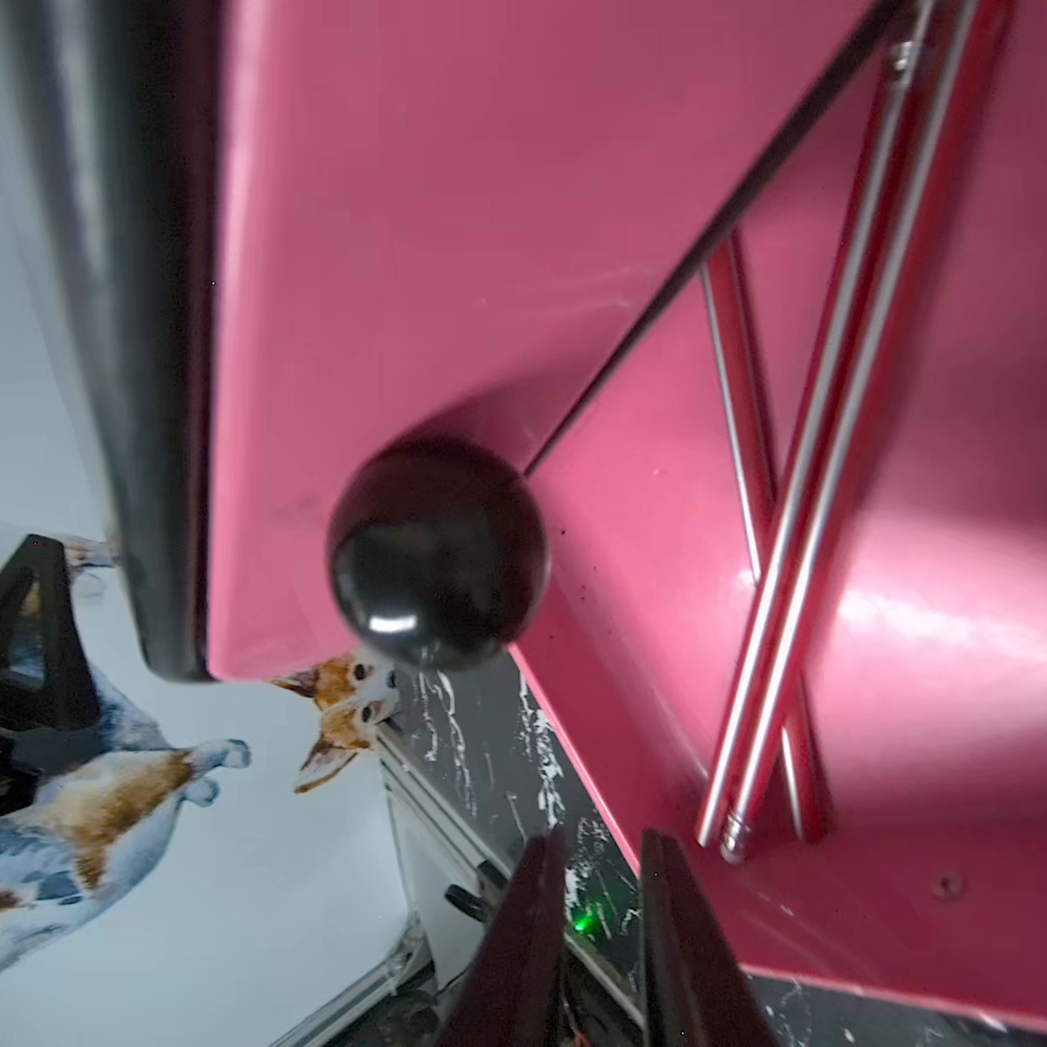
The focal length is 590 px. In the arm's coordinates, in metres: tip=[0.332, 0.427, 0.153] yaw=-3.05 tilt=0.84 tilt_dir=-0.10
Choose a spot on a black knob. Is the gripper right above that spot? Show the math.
Black knob: at (440, 552)
Going straight down, the gripper lands at: (833, 686)
Error right in the image ≈ -0.010 m
Error up in the image ≈ 0.052 m
Image right, in the arm's axes = (cos(yaw), sin(yaw)) = (cos(-3.05), sin(-3.05)) = (-0.996, -0.091)
Image up, in the arm's axes = (-sin(yaw), cos(yaw)) = (0.091, -0.996)
Move = error right * image right + error up * image up = -0.010 * (-0.996, -0.091) + 0.052 * (0.091, -0.996) = (0.015, -0.051) m
Target = tip + move = (0.332, 0.427) + (0.015, -0.051) = (0.347, 0.376) m
Distance to move = sqrt(0.015^2 + (-0.051)^2) = 0.053 m
Lined up (within 0.02 m)? 0.053 >= 0.02, so no
